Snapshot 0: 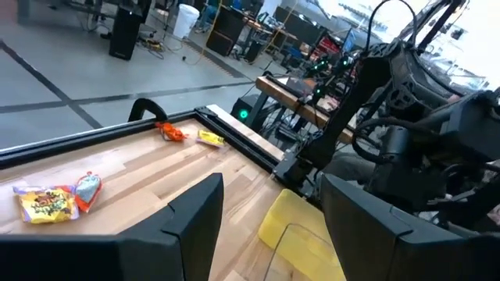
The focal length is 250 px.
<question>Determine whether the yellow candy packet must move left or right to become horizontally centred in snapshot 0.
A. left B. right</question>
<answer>B.</answer>
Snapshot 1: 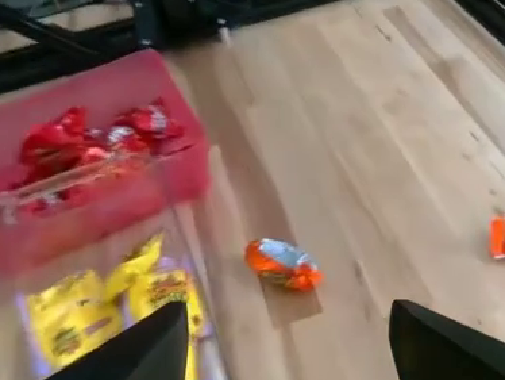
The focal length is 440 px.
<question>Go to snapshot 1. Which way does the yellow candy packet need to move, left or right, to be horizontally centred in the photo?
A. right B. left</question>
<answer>A.</answer>
